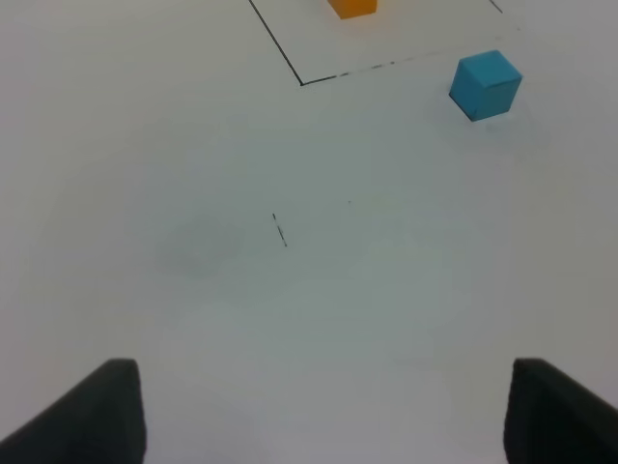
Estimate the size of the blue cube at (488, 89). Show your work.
Actual size ~ 6.2 cm
Edge pixels: (461, 60), (508, 110)
Apparent size = sqrt((508 - 461)**2 + (110 - 60)**2) = 69 px
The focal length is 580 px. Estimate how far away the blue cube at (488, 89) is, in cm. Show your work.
Depth = focal length * actual size / apparent size = 580 * 6.2 / 69 = 52.1 cm
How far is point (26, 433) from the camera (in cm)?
9.5
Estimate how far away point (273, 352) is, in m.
0.384
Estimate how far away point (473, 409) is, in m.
0.367
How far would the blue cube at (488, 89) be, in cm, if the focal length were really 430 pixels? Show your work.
Depth = focal length * actual size / apparent size = 430 * 6.2 / 69 = 38.6 cm
